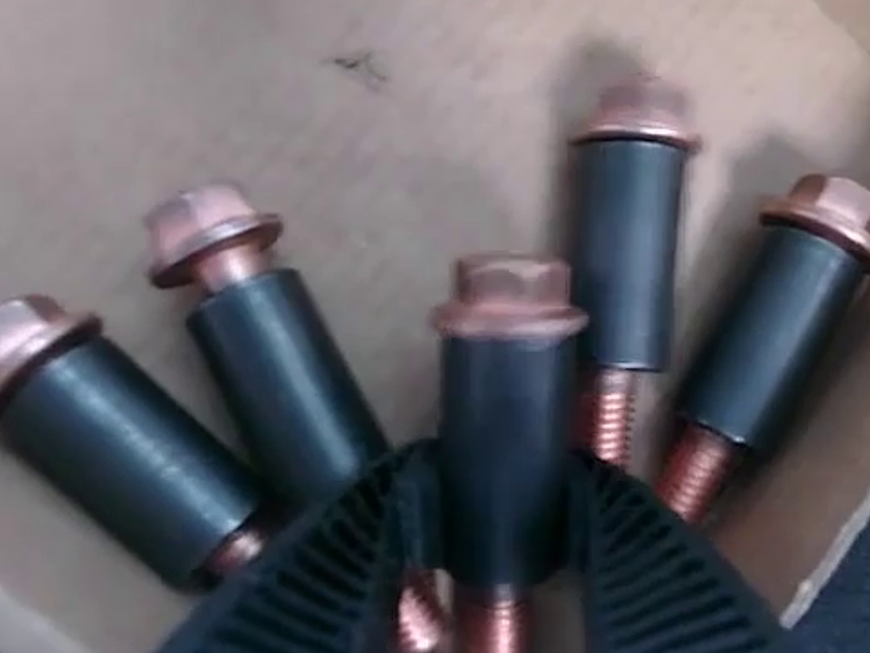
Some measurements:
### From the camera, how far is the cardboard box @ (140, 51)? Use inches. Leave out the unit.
5.4

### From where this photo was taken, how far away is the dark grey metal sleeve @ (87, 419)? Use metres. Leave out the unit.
0.117

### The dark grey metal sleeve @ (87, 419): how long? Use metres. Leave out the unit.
0.035

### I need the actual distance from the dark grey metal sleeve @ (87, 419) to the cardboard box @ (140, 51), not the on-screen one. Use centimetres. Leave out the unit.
6.3

